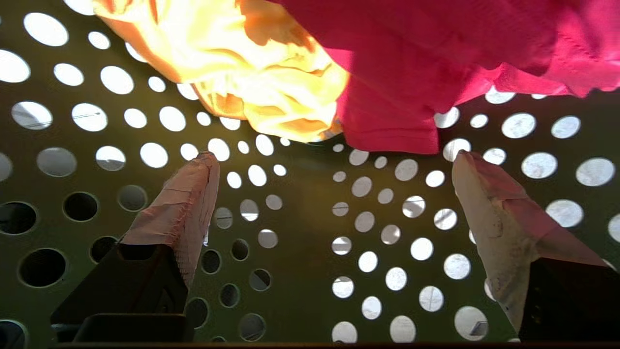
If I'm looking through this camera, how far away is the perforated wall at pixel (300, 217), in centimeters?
~23.8 cm.

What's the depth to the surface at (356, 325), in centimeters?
~19.5 cm.

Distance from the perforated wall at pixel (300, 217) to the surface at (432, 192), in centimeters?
~9.7 cm.

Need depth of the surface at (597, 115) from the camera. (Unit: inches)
~6.1 in.

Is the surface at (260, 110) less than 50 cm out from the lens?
Yep.

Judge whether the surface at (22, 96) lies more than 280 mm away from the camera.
Nope.

